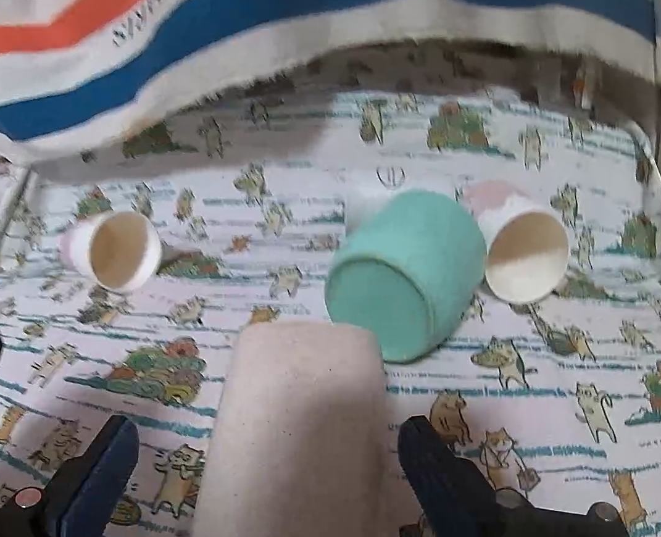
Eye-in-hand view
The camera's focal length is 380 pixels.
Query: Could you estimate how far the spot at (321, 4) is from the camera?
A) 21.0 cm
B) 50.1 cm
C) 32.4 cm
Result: C)
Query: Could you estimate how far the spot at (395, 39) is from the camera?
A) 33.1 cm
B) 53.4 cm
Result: A)
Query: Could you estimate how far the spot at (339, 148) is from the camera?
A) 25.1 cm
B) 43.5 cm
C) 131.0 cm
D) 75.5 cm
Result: B)
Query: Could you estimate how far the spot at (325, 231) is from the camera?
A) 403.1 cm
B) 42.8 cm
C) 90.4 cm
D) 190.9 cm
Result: B)
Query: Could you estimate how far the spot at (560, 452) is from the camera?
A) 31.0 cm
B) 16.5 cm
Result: B)
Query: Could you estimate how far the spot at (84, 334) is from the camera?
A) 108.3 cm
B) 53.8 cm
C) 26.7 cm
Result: C)
